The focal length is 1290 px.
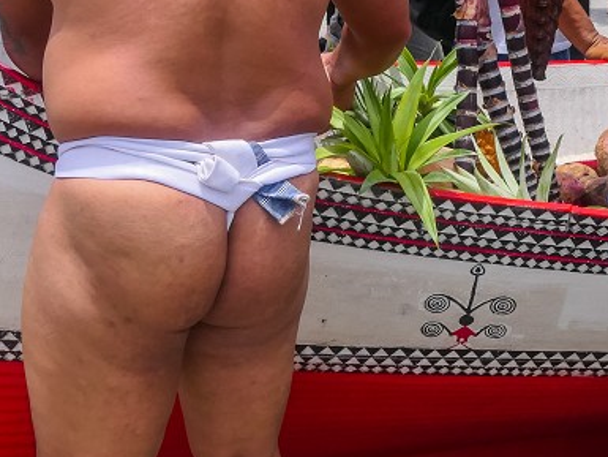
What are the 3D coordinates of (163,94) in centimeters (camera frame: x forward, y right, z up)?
(221, -23, 23)

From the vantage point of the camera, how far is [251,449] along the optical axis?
2.55m

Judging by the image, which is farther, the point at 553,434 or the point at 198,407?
the point at 553,434

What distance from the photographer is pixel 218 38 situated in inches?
87.3

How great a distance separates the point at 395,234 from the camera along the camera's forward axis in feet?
9.39

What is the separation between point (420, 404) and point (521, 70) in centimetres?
95

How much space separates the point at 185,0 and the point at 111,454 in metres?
0.81

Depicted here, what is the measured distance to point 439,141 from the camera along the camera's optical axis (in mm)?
2910

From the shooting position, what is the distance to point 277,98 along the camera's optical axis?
2319 mm

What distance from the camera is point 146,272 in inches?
88.4

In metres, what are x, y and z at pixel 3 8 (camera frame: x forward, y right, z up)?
(2.48, -0.55, 0.41)

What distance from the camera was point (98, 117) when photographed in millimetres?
2221

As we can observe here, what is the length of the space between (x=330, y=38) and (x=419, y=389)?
1571 millimetres

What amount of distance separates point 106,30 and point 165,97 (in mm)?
147

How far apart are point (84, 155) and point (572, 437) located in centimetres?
167

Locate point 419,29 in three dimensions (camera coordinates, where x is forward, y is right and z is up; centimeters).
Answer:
(420, 38, 65)

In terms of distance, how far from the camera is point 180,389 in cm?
261

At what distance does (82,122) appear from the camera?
88.3 inches

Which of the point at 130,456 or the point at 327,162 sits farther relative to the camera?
the point at 327,162

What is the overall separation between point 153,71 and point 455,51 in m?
1.24
